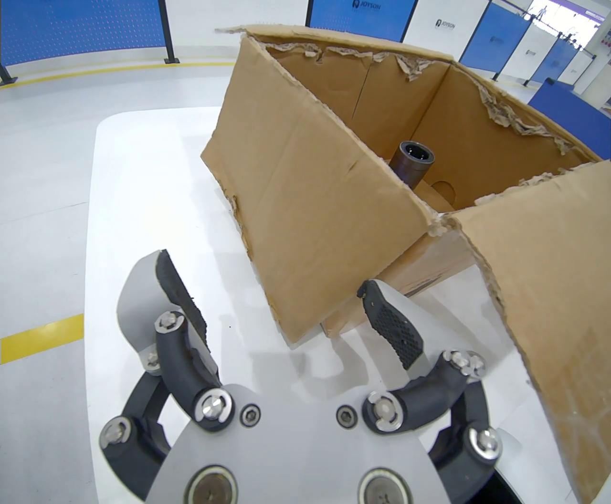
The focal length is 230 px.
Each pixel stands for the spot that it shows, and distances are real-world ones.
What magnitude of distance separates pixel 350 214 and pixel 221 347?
154mm

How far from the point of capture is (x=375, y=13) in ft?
8.216

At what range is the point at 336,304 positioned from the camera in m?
0.144

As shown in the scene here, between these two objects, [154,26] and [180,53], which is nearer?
[154,26]

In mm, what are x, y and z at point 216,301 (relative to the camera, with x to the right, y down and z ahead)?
(-75, 42, 214)

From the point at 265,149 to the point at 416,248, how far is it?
131 mm

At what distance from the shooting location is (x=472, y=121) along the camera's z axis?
0.294 meters

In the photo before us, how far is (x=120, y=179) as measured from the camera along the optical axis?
279mm

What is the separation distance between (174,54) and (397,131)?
2.888m

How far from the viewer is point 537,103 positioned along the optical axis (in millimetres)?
727

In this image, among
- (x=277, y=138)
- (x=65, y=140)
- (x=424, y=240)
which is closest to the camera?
(x=424, y=240)

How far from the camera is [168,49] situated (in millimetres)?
2054

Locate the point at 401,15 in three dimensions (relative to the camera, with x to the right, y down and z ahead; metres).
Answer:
(1.309, -3.036, 2.614)

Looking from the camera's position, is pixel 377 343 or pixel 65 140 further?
pixel 65 140

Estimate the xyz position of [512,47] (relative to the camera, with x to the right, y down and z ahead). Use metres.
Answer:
(3.776, -3.666, 3.468)

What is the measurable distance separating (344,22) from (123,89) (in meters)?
2.510

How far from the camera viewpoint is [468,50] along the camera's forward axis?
3.315m

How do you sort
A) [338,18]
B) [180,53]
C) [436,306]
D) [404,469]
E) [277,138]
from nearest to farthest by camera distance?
[404,469]
[277,138]
[436,306]
[180,53]
[338,18]

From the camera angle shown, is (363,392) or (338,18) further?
(338,18)

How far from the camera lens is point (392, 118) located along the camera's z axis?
328 mm

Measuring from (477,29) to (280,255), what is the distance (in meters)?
5.259

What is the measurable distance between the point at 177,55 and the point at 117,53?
0.538 m

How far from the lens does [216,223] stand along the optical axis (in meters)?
0.267
